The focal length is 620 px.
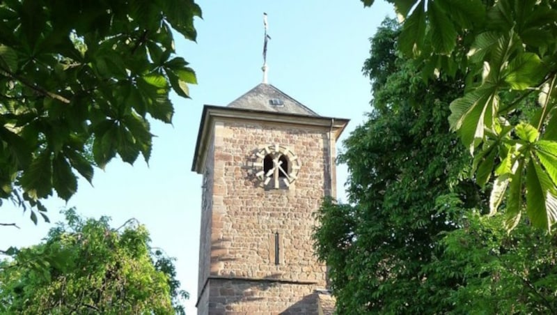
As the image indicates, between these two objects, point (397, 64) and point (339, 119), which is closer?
point (397, 64)

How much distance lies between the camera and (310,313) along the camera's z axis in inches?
672

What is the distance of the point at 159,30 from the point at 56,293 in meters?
12.7

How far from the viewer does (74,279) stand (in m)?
13.9

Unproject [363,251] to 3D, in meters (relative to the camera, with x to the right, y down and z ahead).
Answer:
(1.48, 1.62, 10.79)

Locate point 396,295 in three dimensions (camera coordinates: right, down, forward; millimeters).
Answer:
(1844, 2160, 9742)

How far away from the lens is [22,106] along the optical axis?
2.79 metres

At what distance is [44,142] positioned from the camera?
250cm

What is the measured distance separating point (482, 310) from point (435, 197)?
11.7ft

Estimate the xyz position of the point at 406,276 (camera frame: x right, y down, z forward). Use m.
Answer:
(2.08, 1.93, 10.16)

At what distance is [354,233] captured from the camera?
1137 centimetres

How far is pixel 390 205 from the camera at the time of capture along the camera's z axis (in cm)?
1044

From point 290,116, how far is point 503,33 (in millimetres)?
17492

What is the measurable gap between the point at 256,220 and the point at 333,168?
306 centimetres

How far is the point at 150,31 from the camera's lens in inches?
94.5

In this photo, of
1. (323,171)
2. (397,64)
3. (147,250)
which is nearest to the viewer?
(397,64)

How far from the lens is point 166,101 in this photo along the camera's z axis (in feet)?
7.36

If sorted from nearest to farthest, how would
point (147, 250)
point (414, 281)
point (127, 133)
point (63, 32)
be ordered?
point (63, 32) < point (127, 133) < point (414, 281) < point (147, 250)

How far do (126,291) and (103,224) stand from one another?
2.06 metres

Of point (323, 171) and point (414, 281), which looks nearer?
point (414, 281)

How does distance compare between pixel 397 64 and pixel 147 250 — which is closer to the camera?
pixel 397 64

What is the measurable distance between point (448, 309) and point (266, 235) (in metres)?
8.90

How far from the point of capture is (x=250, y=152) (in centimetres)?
1861
